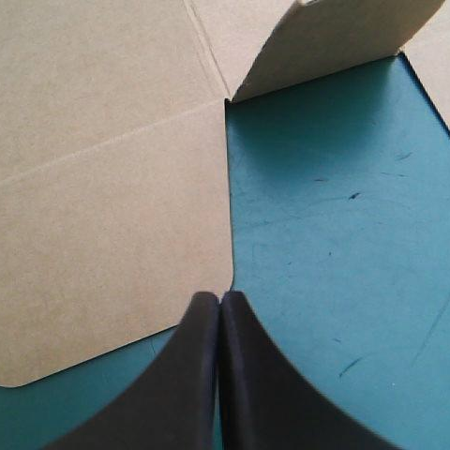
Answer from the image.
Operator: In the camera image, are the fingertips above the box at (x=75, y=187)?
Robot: no
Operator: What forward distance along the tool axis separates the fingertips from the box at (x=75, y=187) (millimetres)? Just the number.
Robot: 117
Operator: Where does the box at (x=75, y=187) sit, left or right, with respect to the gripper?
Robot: left
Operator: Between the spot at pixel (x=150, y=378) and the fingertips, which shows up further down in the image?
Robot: the spot at pixel (x=150, y=378)
